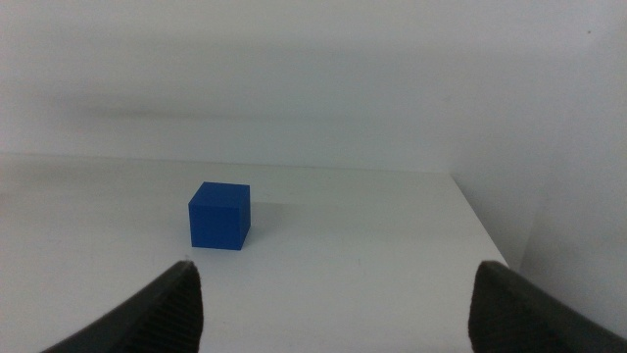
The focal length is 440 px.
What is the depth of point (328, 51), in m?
0.58
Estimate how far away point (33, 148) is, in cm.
64.6
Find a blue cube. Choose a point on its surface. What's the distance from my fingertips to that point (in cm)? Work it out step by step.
Where the fingertips would meet: at (334, 298), depth ≈ 11.9 cm
Blue cube: at (219, 216), depth ≈ 43.5 cm
Ahead = object depth − fingertip depth = 43.5 − 11.9 = 31.6 cm
Right of the fingertips ≈ -9.3 cm
Down from the fingertips ≈ 0.5 cm
Straight-line distance = √(ahead² + right² + down²) = √(31.6² + (-9.3)² + 0.5²) = 32.9 cm
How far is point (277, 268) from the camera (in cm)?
42.9
